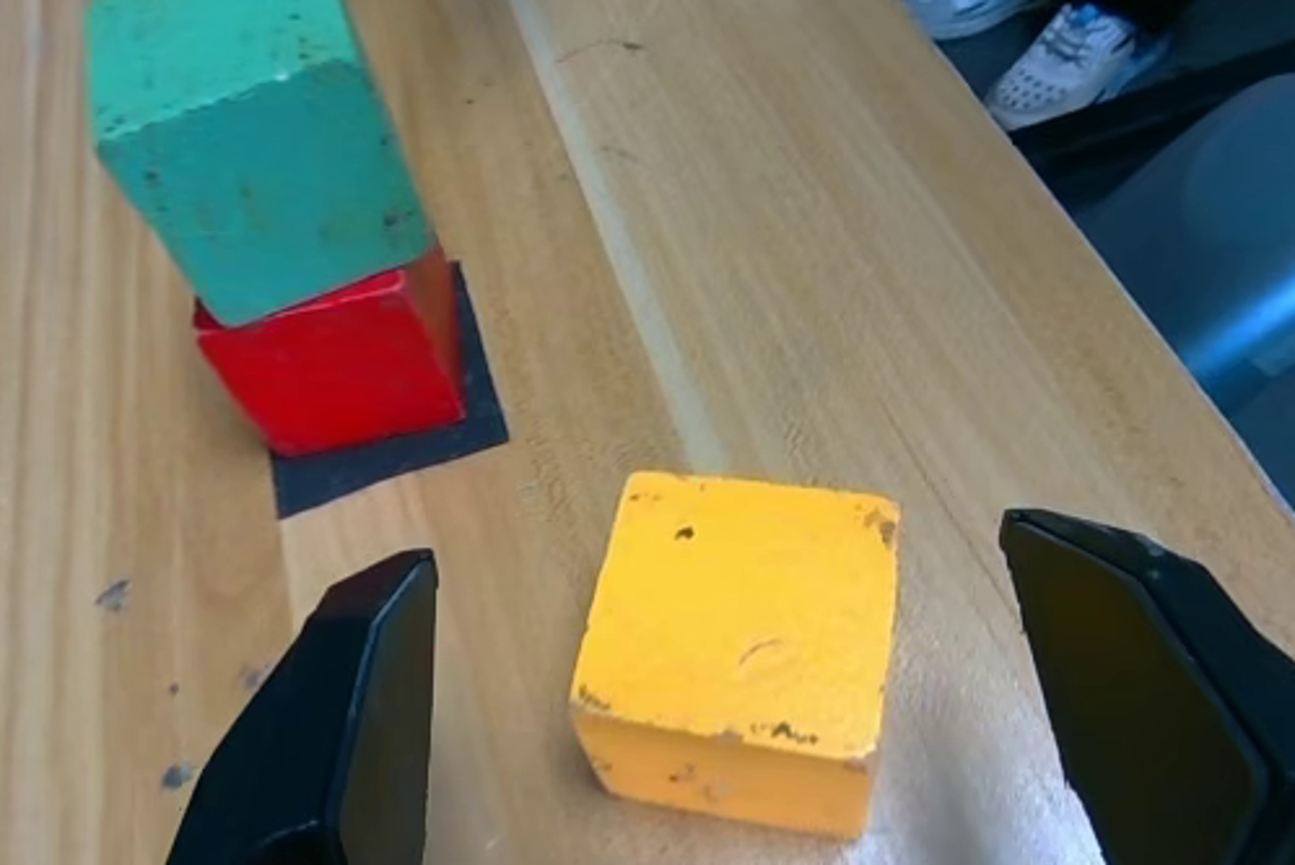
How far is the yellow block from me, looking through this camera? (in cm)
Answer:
~14 cm
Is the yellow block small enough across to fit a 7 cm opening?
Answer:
yep
